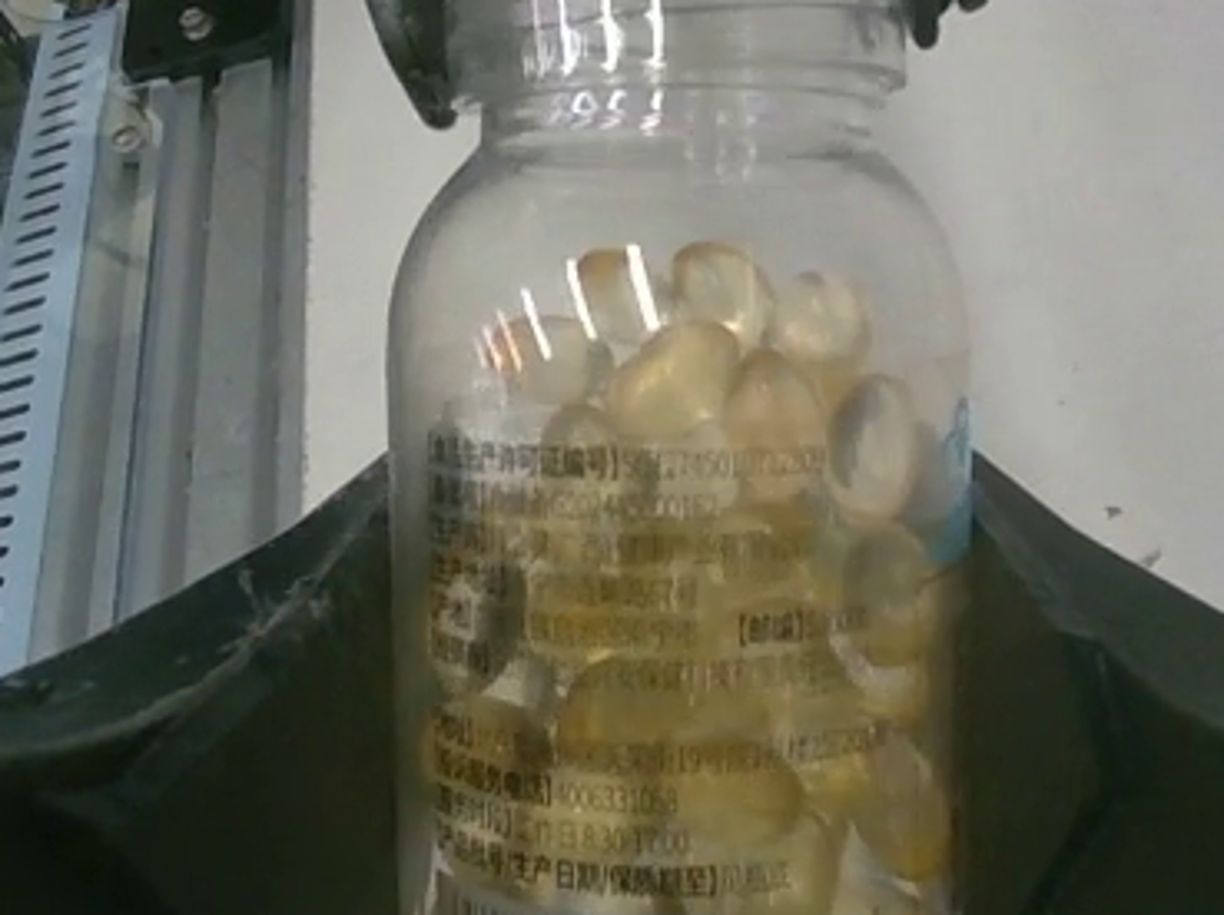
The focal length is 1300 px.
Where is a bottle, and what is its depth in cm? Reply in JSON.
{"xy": [681, 459], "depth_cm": 9.2}
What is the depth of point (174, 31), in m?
0.520
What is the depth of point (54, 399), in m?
0.439
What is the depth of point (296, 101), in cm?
49.3
